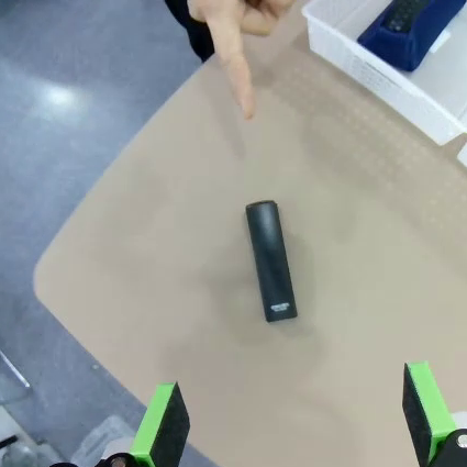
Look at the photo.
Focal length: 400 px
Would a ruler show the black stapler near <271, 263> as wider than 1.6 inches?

no

